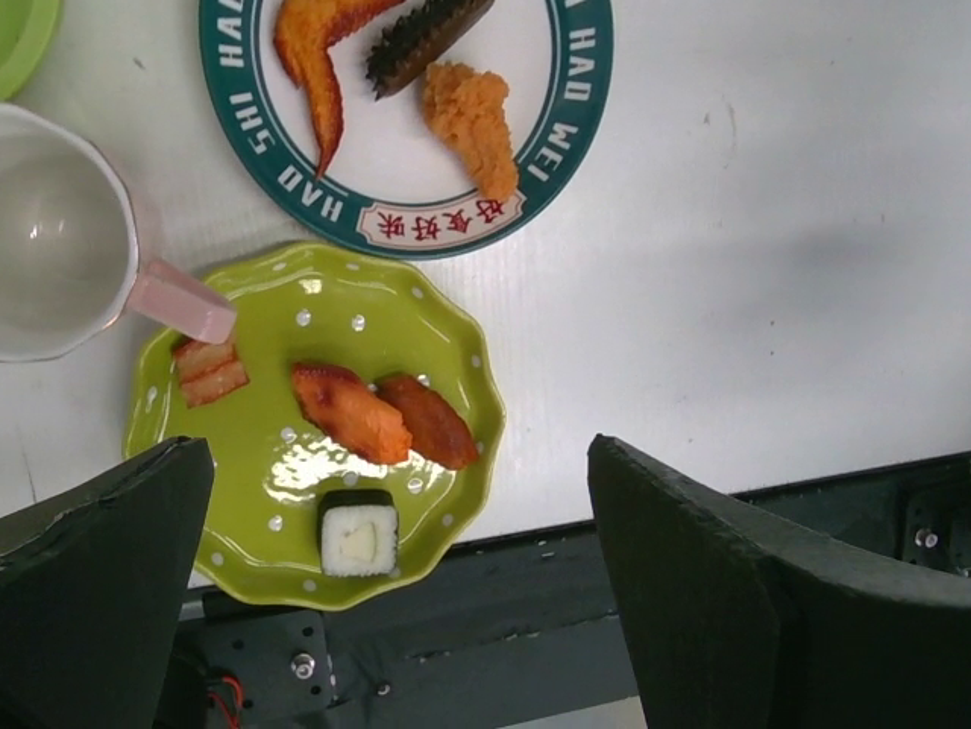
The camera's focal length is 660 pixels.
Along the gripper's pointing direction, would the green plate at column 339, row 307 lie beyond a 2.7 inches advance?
Yes.

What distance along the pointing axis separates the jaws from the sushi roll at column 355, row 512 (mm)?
82 millimetres.

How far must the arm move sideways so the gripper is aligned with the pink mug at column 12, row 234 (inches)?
6.7 inches to the left.

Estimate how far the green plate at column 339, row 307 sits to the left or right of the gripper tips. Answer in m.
0.033 metres to the left.

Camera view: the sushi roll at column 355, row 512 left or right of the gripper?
Left.

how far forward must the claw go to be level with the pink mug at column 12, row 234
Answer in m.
0.147 metres.

